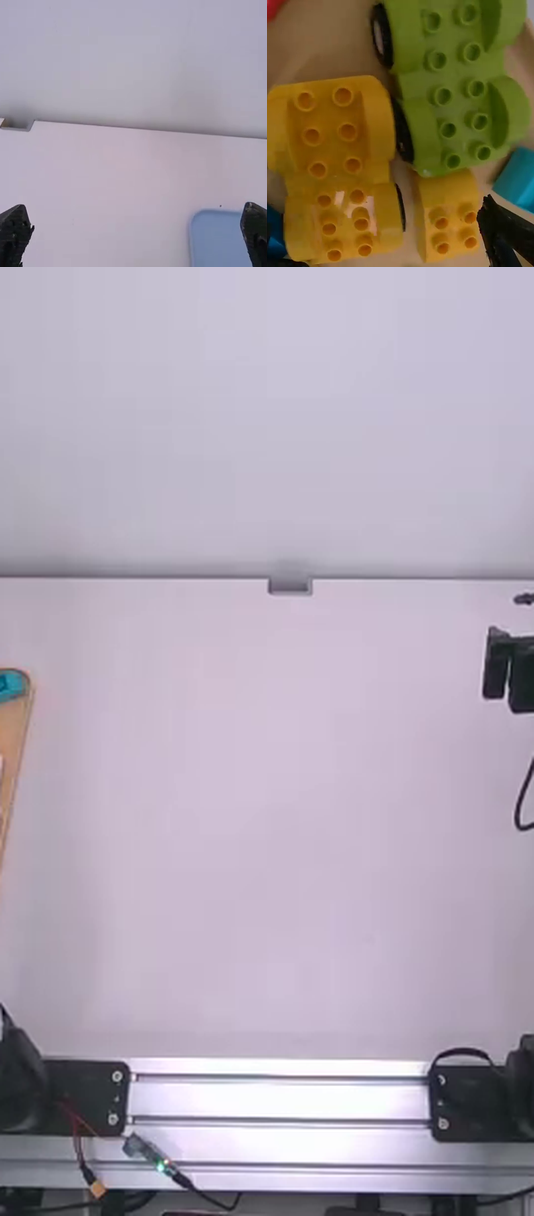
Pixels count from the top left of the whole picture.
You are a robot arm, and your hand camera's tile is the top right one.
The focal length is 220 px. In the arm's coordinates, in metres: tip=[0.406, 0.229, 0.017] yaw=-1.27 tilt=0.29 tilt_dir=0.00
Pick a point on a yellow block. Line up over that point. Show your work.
Yellow block: at (449, 214)
Where the gripper would land: (368, 200)
Gap right in the image ~ 0.044 m
Gap up in the image ~ -0.013 m
Image right, in the arm's axes = (cos(yaw), sin(yaw)) = (cos(-1.27), sin(-1.27)) = (0.296, -0.955)
Image up, in the arm's axes = (-sin(yaw), cos(yaw)) = (0.955, 0.296)
Move = gap right * image right + gap up * image up = 0.044 * (0.296, -0.955) + (-0.013) * (0.955, 0.296) = (0.001, -0.046) m
New position = tip + move = (0.406, 0.229) + (0.001, -0.046) = (0.407, 0.183) m
Length of the move = sqrt(0.001**2 + (-0.046)**2) = 0.046 m
Already lined up (within 0.02 m)? 0.046 >= 0.02, so no
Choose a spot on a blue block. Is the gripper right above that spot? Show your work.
Blue block: at (523, 180)
Where the gripper would land: (368, 200)
Gap right in the image ~ 0.090 m
Gap up in the image ~ 0.003 m
Image right, in the arm's axes = (cos(yaw), sin(yaw)) = (cos(-1.27), sin(-1.27)) = (0.296, -0.955)
Image up, in the arm's axes = (-sin(yaw), cos(yaw)) = (0.955, 0.296)
Move = gap right * image right + gap up * image up = 0.090 * (0.296, -0.955) + 0.003 * (0.955, 0.296) = (0.030, -0.085) m
New position = tip + move = (0.406, 0.229) + (0.030, -0.085) = (0.436, 0.144) m
Length of the move = sqrt(0.030**2 + (-0.085)**2) = 0.090 m
Lined up (within 0.02 m)? 0.090 >= 0.02, so no
